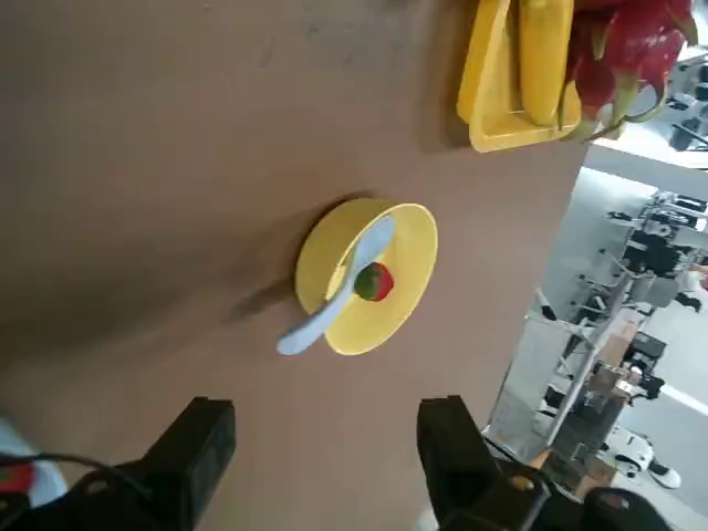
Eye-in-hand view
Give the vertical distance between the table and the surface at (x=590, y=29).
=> about 0.049 metres
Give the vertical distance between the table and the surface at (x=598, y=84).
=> about 0.068 metres
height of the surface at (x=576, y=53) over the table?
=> about 0.041 metres
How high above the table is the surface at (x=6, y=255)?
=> about 0.000 metres
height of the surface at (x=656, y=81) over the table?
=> about 0.108 metres
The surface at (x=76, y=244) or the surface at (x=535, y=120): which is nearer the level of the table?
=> the surface at (x=76, y=244)
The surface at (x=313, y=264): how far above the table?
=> about 0.023 metres
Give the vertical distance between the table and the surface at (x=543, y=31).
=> about 0.036 metres
